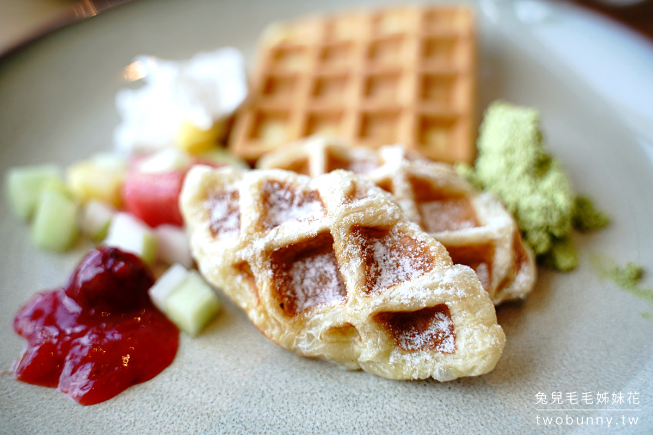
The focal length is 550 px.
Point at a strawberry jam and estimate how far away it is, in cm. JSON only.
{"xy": [95, 330], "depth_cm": 16.1}
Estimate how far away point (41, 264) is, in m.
0.190
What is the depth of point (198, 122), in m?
0.216
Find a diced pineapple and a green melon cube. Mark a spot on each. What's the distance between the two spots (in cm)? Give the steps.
Diced pineapple: pixel (98, 178), depth ≈ 20.3 cm
Green melon cube: pixel (192, 304), depth ≈ 16.7 cm
Difference in the image plane ≈ 6.0 cm
Depth difference = 20.3 - 16.7 = 3.6 cm
Distance = √(difference in the image plane² + depth difference²) = √(6.0² + 3.6²) = 7.0 cm
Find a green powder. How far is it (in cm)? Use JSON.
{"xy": [531, 183], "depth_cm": 18.0}
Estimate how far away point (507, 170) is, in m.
0.183
